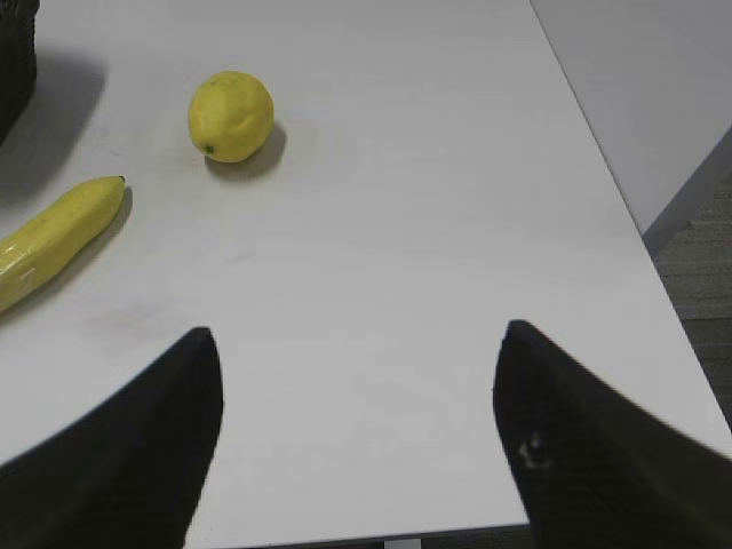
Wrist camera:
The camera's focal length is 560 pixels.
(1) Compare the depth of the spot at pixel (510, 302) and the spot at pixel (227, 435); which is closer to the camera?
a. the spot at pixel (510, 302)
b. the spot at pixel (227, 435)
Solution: b
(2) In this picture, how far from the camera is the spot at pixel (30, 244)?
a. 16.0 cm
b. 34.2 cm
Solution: b
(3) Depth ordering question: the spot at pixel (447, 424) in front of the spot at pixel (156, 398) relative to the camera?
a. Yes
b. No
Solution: b
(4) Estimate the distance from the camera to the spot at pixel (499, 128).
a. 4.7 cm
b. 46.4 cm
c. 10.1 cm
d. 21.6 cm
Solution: b
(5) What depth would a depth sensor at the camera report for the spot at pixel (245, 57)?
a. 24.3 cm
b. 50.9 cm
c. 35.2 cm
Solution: b
